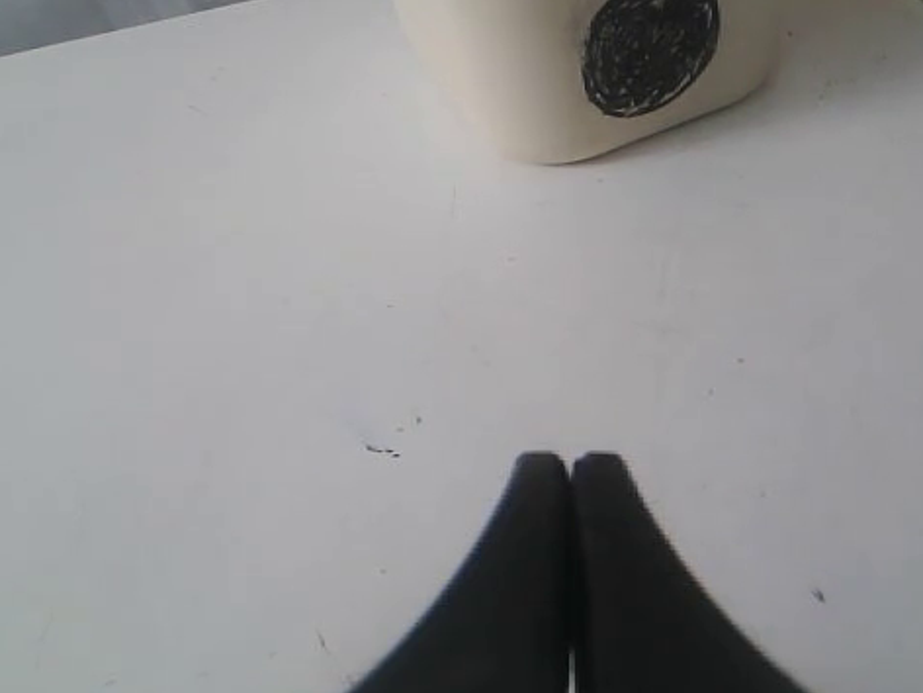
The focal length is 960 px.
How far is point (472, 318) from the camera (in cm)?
39.3
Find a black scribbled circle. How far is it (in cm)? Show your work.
Location: (652, 40)
Opposite edges: (584, 79), (718, 8)
Apparent span = sqrt((718 - 584)**2 + (79 - 8)**2) = 152 px
Physical span ~ 7.0 cm
Distance = focal length * physical span / apparent span = 960 * 7.0 / 152 = 44.2 cm
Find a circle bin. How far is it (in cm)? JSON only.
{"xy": [573, 53], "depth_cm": 42.0}
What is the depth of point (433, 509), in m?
0.318
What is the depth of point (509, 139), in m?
0.462
